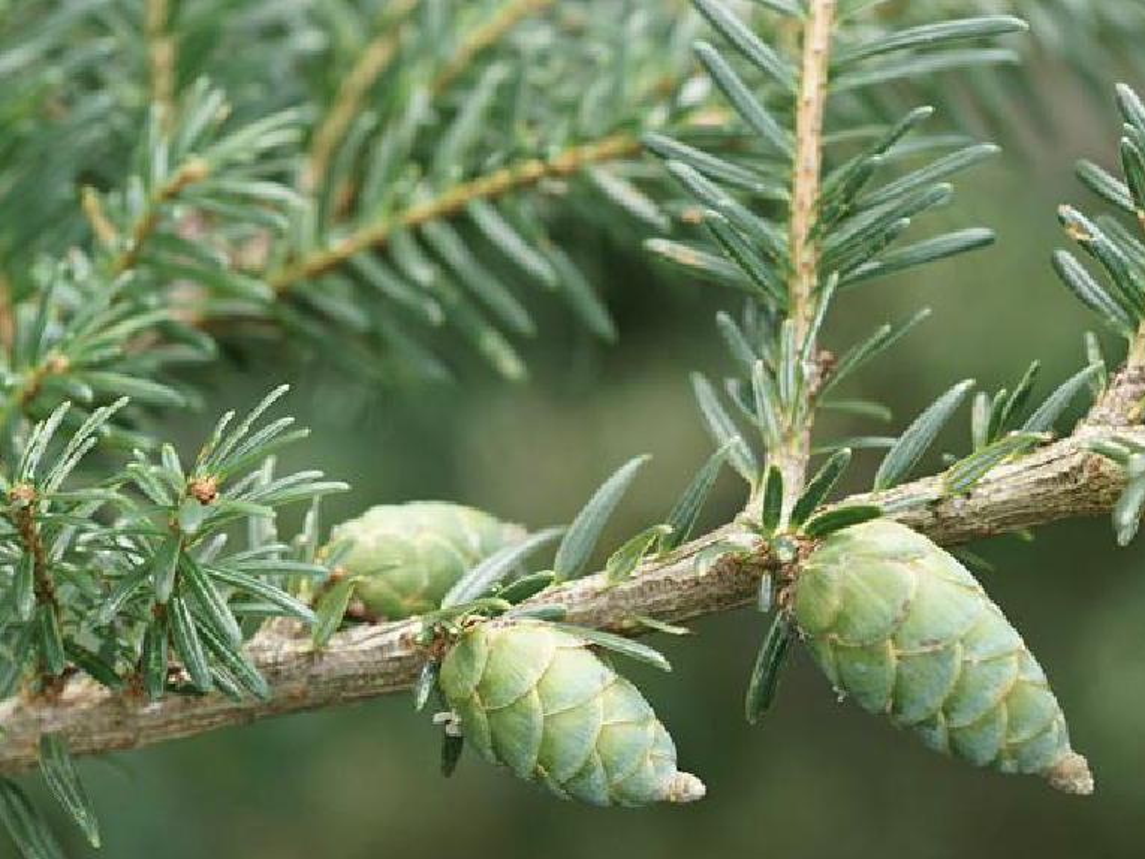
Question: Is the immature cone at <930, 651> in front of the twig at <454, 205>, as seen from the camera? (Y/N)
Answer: Y

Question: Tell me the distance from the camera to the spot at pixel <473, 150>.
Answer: 235 mm

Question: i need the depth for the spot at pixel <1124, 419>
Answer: 172 mm

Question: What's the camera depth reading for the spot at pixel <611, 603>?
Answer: 172 mm

